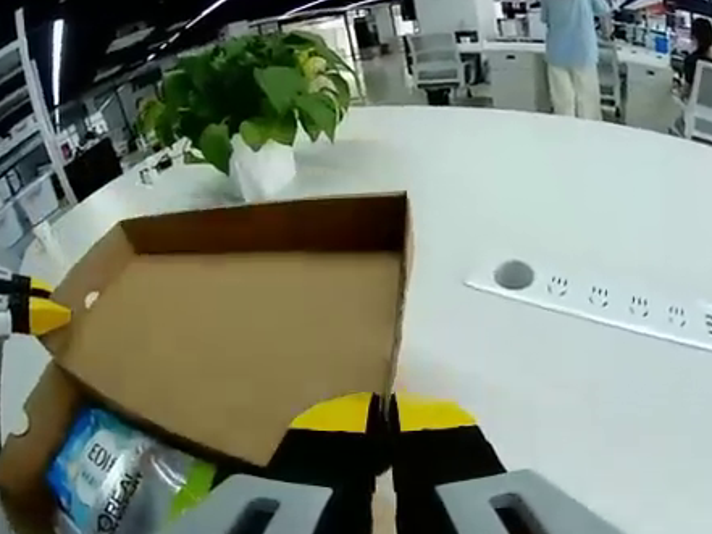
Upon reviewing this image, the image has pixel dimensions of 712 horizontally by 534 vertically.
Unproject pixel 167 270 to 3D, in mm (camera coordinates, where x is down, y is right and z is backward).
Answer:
(5, -168, -269)

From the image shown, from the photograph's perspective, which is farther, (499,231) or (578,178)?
(578,178)

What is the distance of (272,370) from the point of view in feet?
0.558

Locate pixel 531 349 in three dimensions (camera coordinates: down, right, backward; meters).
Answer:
(0.066, 0.135, -0.234)

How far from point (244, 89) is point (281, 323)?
384 millimetres

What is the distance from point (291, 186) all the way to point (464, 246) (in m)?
0.350

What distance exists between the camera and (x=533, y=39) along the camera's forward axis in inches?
133.54

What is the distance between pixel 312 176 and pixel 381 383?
50.8 centimetres

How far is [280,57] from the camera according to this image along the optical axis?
0.429 metres

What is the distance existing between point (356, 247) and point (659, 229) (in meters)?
0.362

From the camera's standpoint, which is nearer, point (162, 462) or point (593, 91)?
point (162, 462)

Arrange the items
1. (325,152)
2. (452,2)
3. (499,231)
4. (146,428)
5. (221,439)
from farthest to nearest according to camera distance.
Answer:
(452,2) > (325,152) > (499,231) > (146,428) > (221,439)

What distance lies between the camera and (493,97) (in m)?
2.508

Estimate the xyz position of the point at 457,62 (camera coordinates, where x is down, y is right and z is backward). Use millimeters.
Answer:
(-1799, 871, -2499)

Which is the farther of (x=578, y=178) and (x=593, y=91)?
(x=593, y=91)

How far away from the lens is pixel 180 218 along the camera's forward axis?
263 mm

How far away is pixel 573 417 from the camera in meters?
0.180

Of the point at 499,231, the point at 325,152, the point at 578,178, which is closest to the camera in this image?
the point at 499,231

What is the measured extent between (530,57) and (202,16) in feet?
18.052

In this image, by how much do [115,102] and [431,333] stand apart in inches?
254.94

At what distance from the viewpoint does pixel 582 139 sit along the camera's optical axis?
1.647ft

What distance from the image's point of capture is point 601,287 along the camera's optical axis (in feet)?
0.834

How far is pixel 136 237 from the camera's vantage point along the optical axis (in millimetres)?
293
